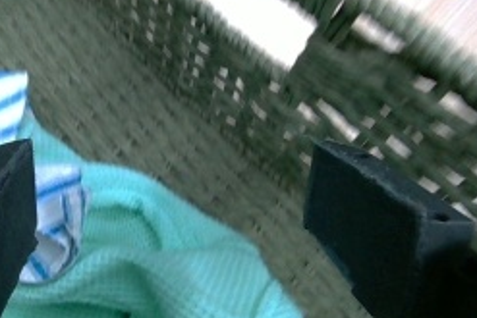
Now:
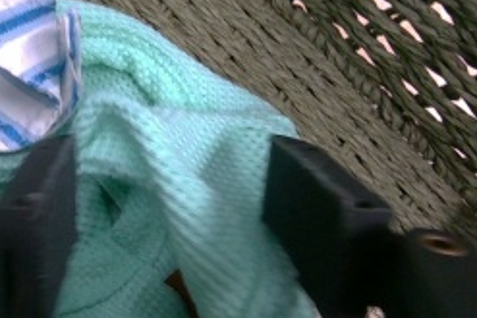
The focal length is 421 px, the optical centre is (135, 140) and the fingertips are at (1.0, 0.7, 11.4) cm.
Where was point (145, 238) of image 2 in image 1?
out of view
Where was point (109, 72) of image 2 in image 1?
[125, 213]
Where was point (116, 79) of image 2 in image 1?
[129, 218]
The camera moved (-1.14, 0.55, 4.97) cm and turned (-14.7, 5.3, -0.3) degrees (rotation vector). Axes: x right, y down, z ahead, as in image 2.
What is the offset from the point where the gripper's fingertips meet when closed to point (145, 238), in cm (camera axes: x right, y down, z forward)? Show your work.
In image 1: out of view, so can't triangulate
Estimated depth ~ 11.1 cm
Right of the camera = (x - centre x) * depth / focal length = (145 - 135) * 11.1 / 421 = 0.3 cm
Down from the camera = (y - centre y) * depth / focal length = (238 - 140) * 11.1 / 421 = 2.6 cm
Offset = (right, down, depth) - fingertips = (0.3, 2.6, 11.1) - (1.0, 0.7, 11.4) = (-0.7, 1.9, -0.3) cm
Between the fingers? maybe
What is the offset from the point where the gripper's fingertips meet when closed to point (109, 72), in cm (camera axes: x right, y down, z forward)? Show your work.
In image 1: (125, 213)
Lens distortion: small
With the camera's turn undone = (125, 213) rotated by (14.7, -5.3, 0.3) degrees = (86, 104)
Shift in y = 104 - 72 = 32 px
Pixels from centre = 104 - 140 = -36 px
Depth = (focal length * move down - pixels from centre * move ahead) / shift = (421 * 0.55 - (-36) * 4.97) / 32 = (231.55 - (-178.92)) / 32 = 410.47 / 32 = 12.8 cm
Right of the camera = (x - centre x) * depth / focal length = (109 - 135) * 12.8 / 421 = -0.8 cm
Down from the camera = (y - centre y) * depth / focal length = (72 - 140) * 12.8 / 421 = -2.1 cm
Offset = (right, down, depth) - fingertips = (-0.8, -2.1, 12.8) - (1.0, 0.7, 11.4) = (-1.8, -2.8, 1.4) cm
Between the fingers? no
